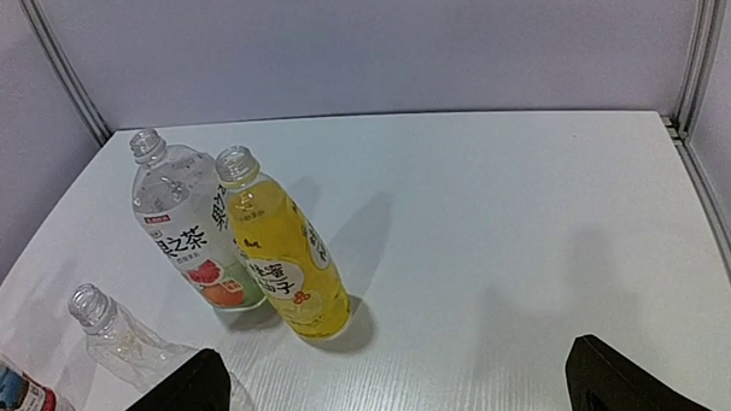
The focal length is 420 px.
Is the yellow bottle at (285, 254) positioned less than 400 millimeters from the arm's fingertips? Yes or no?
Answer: yes
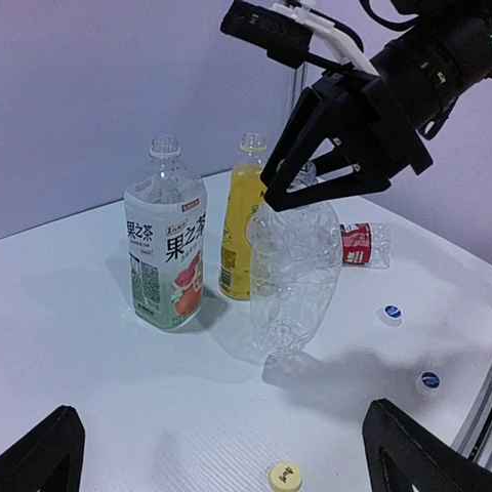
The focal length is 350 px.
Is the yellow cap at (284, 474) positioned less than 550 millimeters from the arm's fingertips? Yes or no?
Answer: yes
